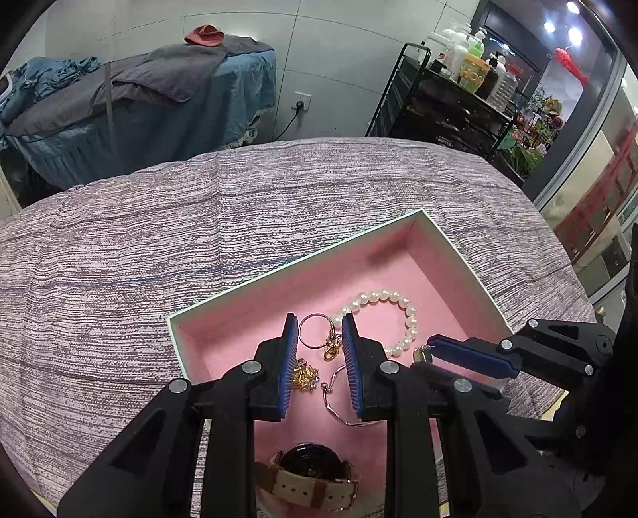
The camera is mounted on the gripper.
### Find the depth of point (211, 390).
0.070 m

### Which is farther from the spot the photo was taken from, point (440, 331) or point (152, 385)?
point (440, 331)

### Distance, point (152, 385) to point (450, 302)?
0.246 m

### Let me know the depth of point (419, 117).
0.599 m

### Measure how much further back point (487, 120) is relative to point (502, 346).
0.435 m

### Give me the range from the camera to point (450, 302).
0.188 m

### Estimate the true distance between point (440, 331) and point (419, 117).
0.664 m

